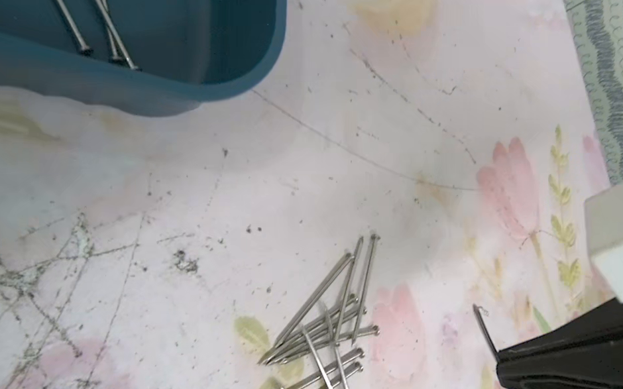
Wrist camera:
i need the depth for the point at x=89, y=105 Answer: around 24.3 cm
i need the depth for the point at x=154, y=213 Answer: around 24.8 cm
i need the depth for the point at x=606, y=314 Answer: around 18.8 cm
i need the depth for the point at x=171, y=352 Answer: around 23.7 cm
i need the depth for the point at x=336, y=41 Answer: around 33.6 cm
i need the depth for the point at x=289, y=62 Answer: around 31.0 cm
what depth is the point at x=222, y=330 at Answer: around 25.2 cm
